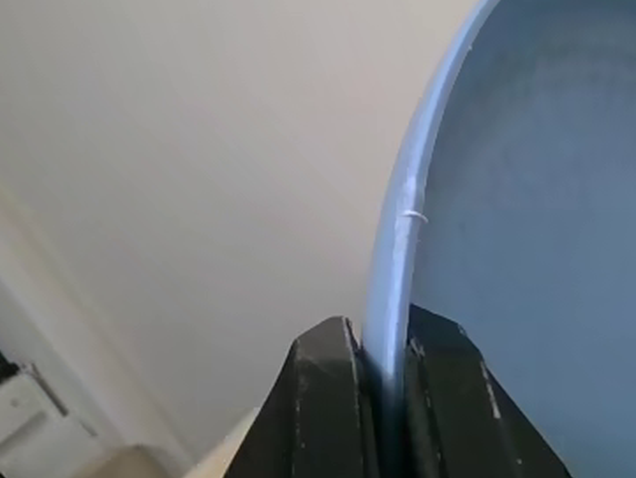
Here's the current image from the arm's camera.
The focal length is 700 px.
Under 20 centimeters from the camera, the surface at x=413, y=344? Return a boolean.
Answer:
True
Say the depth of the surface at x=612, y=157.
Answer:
15.5 centimeters
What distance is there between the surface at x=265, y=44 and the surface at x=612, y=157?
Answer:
73.4 centimeters
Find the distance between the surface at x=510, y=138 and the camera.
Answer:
13.3 centimeters
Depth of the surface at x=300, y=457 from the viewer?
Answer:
6.5 centimeters
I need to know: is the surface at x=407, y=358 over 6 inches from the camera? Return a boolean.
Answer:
False
